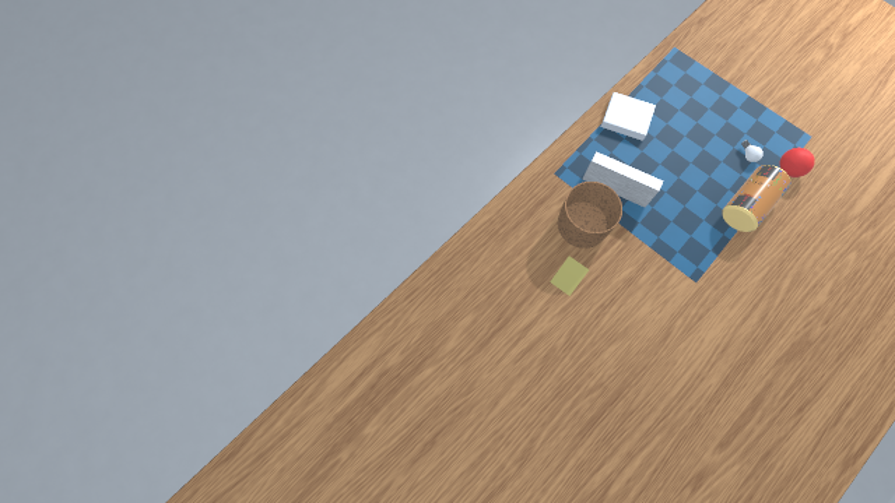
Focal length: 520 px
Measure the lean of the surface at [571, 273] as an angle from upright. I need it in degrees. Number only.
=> 61
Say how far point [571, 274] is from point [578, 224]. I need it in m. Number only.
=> 0.107
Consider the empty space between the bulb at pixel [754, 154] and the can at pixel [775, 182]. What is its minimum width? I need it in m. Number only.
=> 0.026
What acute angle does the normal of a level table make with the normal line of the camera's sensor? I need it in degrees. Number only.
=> 20
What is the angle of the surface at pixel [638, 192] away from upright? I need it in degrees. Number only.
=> 0
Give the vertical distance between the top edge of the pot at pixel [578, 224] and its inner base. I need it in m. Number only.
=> 0.078
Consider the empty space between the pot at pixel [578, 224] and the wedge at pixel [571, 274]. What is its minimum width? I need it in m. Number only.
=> 0.032
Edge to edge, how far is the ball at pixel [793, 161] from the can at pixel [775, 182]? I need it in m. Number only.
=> 0.033
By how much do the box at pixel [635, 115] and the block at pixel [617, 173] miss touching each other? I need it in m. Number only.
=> 0.106
